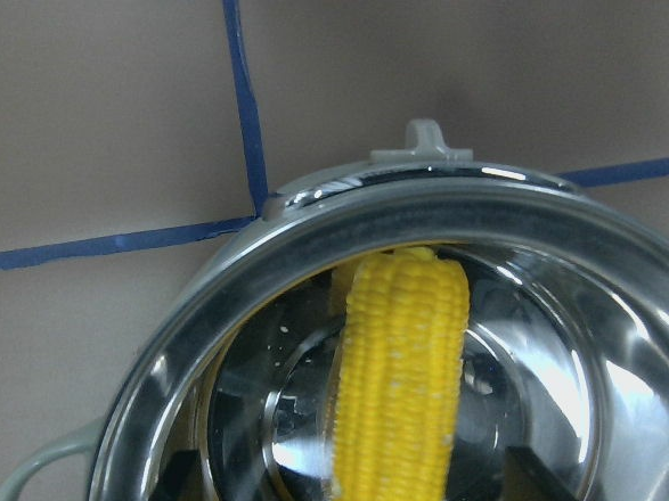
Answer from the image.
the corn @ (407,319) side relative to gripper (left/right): right
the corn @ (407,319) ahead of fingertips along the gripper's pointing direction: 2.6 cm
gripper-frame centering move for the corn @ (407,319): right by 2.2 cm / up by 4.0 cm
